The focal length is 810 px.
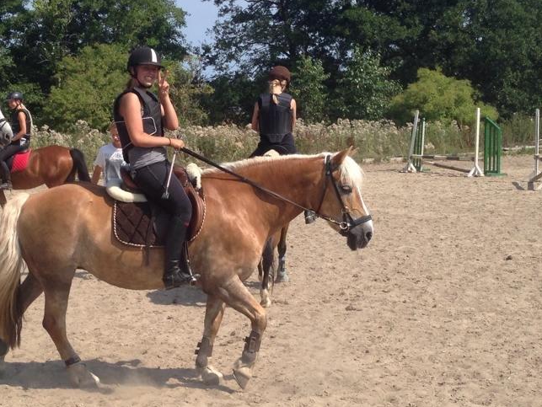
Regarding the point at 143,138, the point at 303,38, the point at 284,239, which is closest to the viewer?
the point at 143,138

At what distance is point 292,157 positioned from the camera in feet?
21.1

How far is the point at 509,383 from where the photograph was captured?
19.9ft

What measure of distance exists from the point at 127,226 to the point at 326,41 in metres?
42.4

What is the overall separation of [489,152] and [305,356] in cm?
1501

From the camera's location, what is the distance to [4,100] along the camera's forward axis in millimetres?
38841

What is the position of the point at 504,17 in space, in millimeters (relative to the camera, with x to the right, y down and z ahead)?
(12877, -10277, 45886)

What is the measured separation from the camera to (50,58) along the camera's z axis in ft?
134

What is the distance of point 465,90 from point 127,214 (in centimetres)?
3147

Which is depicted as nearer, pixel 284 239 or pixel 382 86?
pixel 284 239

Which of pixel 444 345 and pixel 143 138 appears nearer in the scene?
pixel 143 138

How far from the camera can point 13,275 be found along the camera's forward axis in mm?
5964

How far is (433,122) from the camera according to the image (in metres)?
32.2

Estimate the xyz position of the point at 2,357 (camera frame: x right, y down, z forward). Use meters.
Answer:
(-2.14, 1.22, 6.29)

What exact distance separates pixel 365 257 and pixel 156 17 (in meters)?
36.4

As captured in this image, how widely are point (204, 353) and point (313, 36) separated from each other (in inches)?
1681

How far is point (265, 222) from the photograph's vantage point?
249 inches

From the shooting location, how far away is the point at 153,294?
30.3 feet

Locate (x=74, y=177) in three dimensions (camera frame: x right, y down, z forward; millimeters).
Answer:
(-3285, -439, 13403)

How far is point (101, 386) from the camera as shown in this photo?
613 cm

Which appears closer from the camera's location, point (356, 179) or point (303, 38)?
point (356, 179)

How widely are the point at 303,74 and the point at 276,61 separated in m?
6.13

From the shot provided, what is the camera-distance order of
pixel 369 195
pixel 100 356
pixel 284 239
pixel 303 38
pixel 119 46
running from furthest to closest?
pixel 303 38, pixel 119 46, pixel 369 195, pixel 284 239, pixel 100 356
